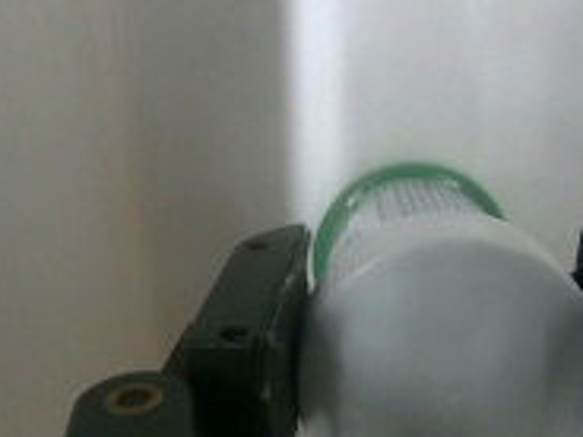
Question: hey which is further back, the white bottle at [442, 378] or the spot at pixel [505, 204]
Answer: The spot at pixel [505, 204]

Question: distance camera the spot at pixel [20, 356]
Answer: 17.0 cm

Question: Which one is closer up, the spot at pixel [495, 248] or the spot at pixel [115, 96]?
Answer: The spot at pixel [495, 248]

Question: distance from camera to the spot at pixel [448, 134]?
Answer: 14.0 cm

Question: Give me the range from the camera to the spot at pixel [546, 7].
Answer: 13.0 cm

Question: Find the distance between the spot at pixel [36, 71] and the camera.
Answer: 14.7 cm

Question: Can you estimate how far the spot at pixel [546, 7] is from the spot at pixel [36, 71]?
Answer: 10.2 cm

